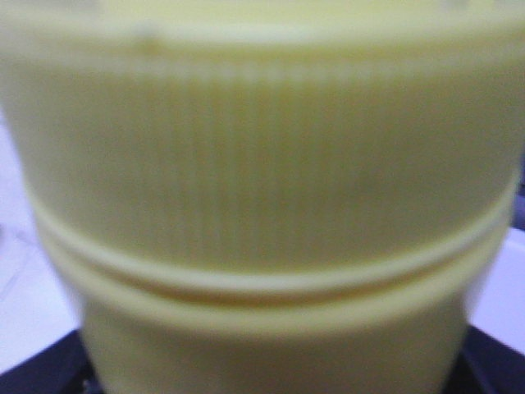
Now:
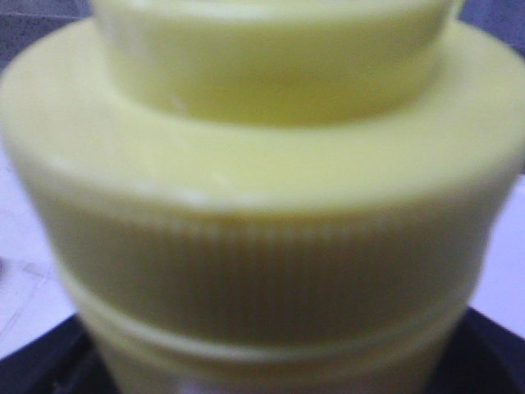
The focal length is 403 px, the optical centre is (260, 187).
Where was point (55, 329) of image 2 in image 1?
on the gripper
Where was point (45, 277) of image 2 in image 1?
[36, 246]
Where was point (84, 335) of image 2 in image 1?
on the gripper
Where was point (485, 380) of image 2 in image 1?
on the gripper
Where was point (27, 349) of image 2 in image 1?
on the gripper
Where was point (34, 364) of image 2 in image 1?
on the gripper
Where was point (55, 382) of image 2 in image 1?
on the gripper
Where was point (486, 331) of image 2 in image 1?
on the gripper
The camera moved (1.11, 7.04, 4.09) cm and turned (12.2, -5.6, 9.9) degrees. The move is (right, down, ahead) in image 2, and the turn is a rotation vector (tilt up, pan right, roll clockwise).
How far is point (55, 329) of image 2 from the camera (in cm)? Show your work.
Same point in image 1: it moves with the camera, so can't triangulate
Depth: about 8.1 cm
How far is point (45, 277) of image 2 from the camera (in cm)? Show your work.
Same point in image 1: (36, 246)
Lens distortion: small
With the camera's turn undone = (36, 246) rotated by (-12.2, 5.6, -9.9) degrees = (93, 368)
Disparity in y = 368 - 277 = 91 px
Pixels from centre = 368 - 187 = 181 px
Depth = (focal length * move down - pixels from centre * move ahead) / disparity = (403 * 7.04 - 181 * 4.09) / 91 = (2837.12 - 740.29) / 91 = 2096.83 / 91 = 23.0 cm
